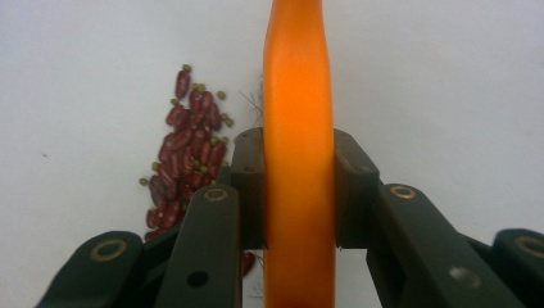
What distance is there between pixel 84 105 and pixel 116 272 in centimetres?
14.7

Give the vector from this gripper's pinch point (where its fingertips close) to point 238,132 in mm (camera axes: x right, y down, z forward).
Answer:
(-28, -21, 47)

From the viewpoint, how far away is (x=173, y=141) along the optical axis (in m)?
0.158

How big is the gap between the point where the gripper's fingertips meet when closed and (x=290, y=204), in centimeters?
3.8

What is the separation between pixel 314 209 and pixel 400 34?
0.469 feet

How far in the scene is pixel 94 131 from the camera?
0.528 ft

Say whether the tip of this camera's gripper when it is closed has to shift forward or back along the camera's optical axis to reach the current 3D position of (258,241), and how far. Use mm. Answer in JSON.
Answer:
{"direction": "back", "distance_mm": 38}

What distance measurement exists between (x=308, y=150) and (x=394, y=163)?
0.340 ft

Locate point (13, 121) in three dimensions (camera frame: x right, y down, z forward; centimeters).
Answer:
(-15.2, -2.0, 16.3)

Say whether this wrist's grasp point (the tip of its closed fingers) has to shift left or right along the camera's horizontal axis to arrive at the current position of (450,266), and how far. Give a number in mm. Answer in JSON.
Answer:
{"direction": "right", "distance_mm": 23}

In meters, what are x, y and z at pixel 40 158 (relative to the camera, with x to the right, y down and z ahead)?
(-0.133, 0.002, 0.159)

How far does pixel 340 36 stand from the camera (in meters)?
0.167

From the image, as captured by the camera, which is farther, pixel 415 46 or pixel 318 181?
pixel 415 46

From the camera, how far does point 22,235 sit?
0.503 ft

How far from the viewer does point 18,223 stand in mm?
154

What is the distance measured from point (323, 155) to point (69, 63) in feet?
0.572

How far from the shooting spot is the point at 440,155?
0.512 feet

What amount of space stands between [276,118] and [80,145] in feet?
0.468

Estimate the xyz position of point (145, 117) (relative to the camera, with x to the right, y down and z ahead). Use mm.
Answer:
(-73, -22, 162)

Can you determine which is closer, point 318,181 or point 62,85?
point 318,181

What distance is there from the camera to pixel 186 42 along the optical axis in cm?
16.8

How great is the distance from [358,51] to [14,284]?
0.761 feet

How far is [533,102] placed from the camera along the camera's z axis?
0.160 metres

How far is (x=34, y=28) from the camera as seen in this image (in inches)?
6.74

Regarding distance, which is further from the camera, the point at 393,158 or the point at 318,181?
the point at 393,158
